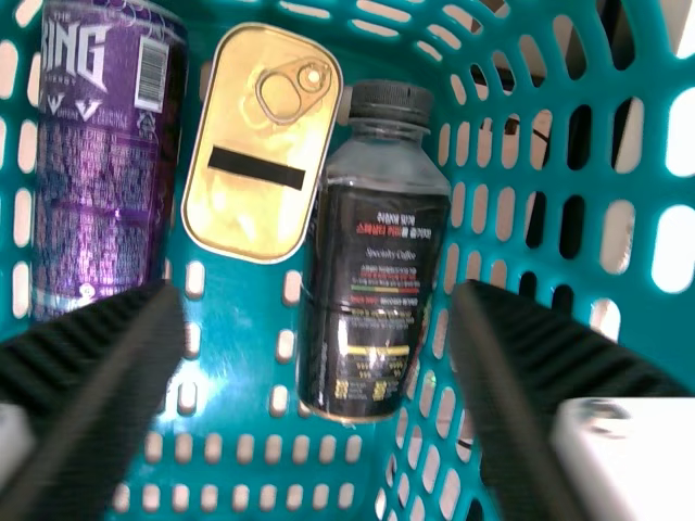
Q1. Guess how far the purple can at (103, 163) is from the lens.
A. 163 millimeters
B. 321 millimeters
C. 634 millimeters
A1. A

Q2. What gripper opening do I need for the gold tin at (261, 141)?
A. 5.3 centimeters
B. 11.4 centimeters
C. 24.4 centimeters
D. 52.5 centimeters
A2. A

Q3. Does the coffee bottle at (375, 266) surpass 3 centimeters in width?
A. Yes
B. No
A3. A

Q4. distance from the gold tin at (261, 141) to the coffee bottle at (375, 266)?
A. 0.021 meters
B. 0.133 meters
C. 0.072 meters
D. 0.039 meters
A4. C

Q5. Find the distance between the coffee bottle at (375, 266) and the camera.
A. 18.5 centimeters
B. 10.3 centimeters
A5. A

